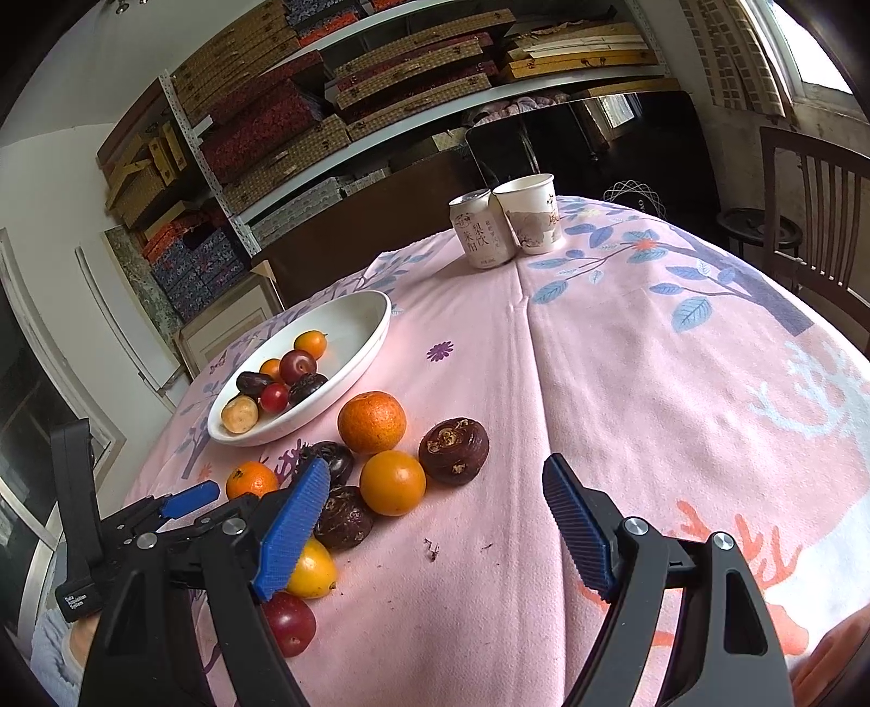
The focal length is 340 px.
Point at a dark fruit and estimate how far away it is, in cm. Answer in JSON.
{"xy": [454, 450], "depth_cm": 17.8}
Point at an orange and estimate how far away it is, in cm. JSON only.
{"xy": [373, 421], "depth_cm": 20.5}
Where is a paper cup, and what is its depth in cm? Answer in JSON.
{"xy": [527, 199], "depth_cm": 31.7}
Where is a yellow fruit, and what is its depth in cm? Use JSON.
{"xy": [312, 580], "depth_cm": 14.1}
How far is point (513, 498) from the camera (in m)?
0.16
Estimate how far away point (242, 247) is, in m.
1.18
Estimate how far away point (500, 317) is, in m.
0.29
